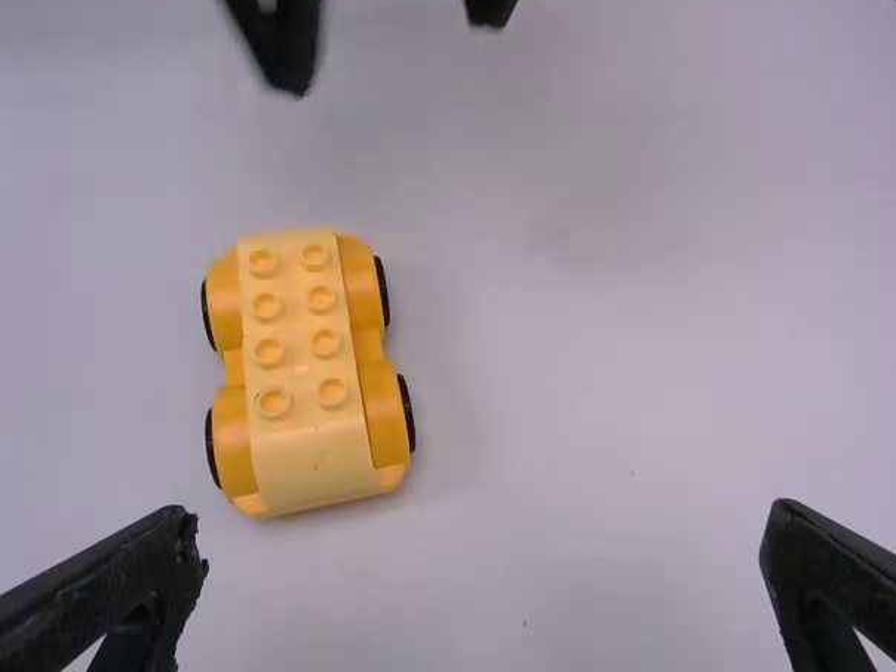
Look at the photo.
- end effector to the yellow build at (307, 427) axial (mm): 61
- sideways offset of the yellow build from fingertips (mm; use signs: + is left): +48
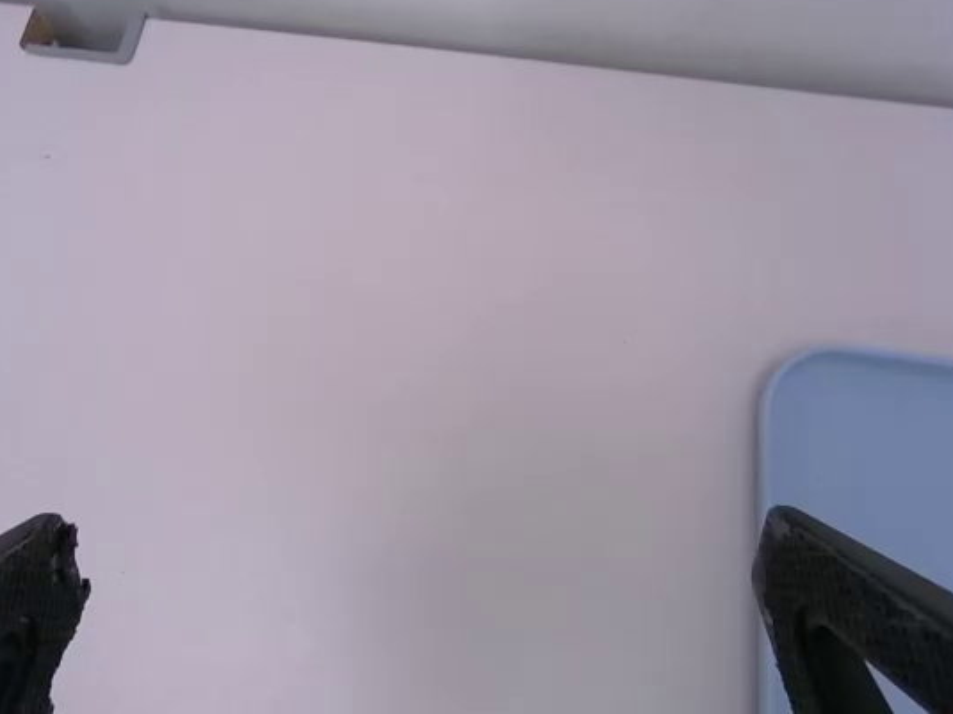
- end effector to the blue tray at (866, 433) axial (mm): 170
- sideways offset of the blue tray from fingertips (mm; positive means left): -192
